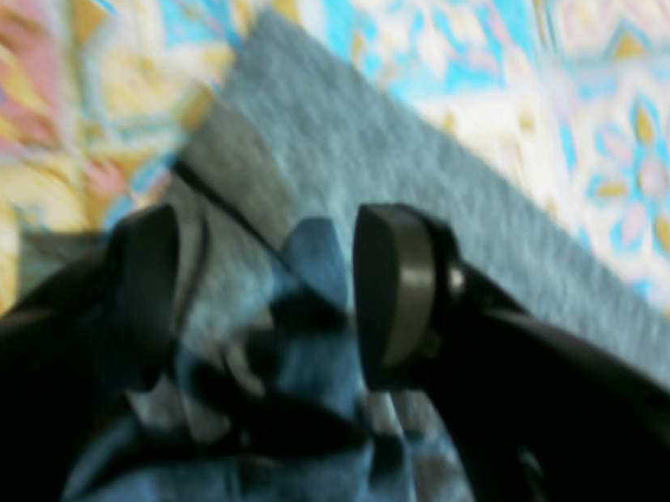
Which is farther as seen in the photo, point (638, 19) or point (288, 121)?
point (638, 19)

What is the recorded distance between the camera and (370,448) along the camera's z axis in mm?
135

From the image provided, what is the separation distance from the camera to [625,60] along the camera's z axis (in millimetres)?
203

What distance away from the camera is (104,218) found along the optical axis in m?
0.13

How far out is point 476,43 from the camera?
0.18 metres

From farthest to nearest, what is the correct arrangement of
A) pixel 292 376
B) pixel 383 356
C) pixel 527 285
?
pixel 527 285 > pixel 292 376 > pixel 383 356

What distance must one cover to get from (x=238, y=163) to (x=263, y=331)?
57 millimetres

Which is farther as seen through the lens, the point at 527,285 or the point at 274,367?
the point at 527,285

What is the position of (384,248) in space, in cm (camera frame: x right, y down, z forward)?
(1.0, 0.0, 9.1)

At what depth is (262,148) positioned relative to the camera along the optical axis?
147 millimetres

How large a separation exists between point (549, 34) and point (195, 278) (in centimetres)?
17.4

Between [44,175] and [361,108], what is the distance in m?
0.11

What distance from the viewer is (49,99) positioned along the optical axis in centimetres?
13.3

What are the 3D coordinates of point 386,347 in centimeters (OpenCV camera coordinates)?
(1.0, 1.9, 8.7)

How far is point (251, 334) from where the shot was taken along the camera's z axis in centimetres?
13.2

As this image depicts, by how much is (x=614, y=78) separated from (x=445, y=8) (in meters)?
0.08

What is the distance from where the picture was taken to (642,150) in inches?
7.86

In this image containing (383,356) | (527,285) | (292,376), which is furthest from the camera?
(527,285)

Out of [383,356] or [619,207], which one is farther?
[619,207]

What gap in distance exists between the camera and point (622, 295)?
18.4 cm

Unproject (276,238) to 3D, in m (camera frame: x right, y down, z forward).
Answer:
(-0.019, -0.004, 0.140)

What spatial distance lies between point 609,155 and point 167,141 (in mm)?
175

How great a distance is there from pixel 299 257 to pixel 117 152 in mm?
69
